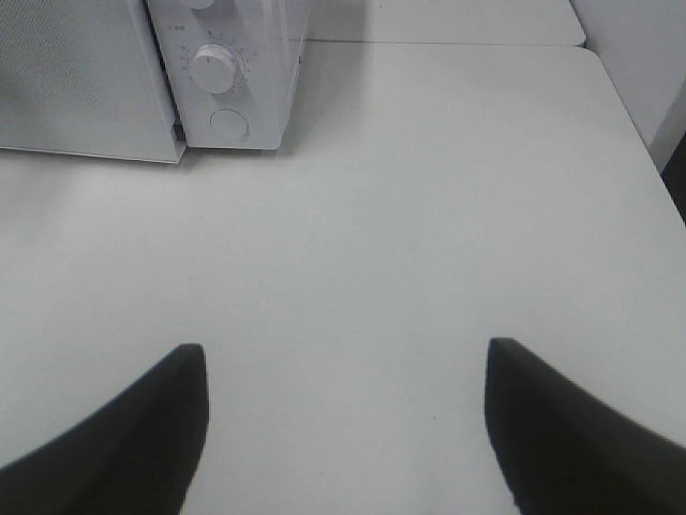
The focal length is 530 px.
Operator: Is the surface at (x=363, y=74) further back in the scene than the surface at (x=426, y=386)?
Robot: Yes.
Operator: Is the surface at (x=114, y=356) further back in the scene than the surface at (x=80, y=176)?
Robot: No.
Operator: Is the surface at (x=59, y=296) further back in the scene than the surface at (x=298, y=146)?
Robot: No.
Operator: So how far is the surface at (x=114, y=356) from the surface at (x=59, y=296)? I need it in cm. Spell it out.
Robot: Eight centimetres.
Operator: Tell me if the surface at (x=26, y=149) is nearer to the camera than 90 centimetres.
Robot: Yes.
